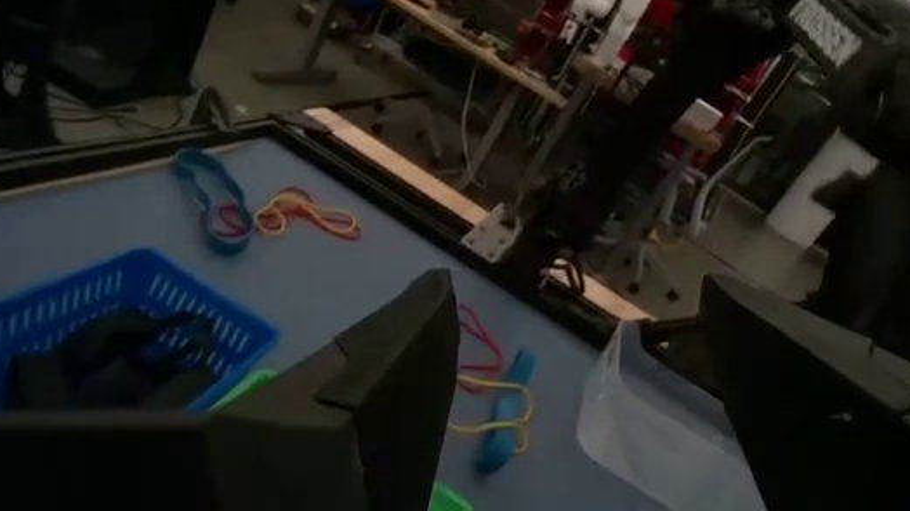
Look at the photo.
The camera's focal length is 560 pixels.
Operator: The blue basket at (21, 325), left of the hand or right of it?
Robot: Left
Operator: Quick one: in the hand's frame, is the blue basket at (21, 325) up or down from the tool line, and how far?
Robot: 109 millimetres down
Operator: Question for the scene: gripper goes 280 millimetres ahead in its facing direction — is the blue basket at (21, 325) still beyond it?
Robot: No
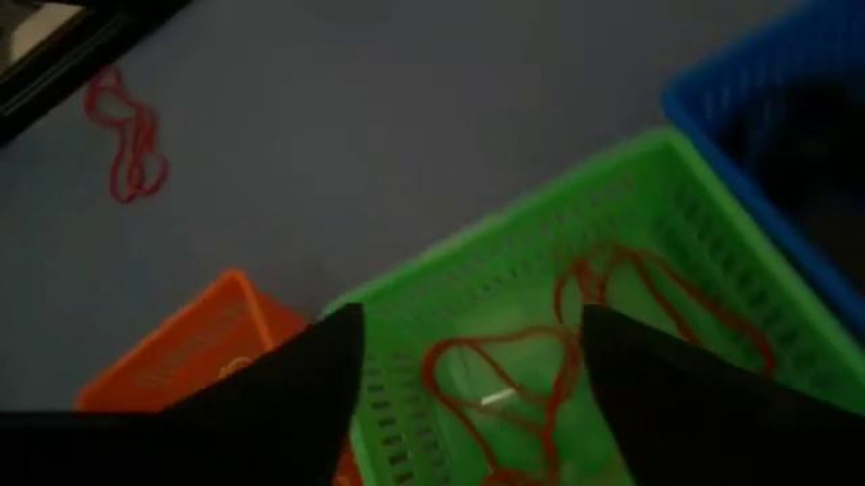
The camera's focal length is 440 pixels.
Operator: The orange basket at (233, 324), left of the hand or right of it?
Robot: Left
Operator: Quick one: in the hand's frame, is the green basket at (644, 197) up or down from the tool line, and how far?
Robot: 11 millimetres up
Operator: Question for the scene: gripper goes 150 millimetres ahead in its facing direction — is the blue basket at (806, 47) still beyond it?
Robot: No
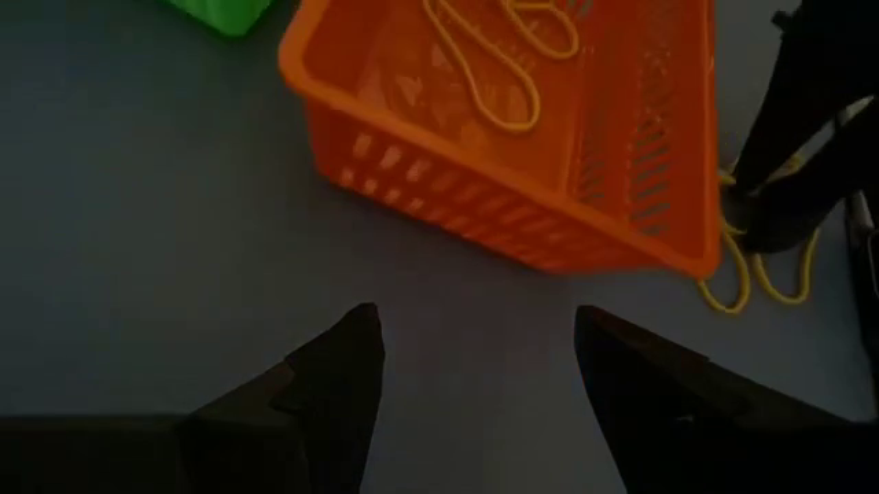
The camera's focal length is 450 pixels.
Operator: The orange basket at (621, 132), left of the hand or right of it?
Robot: Right
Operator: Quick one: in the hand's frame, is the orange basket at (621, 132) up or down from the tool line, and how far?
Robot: 41 millimetres up
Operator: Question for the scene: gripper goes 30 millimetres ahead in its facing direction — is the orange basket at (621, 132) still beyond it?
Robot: Yes
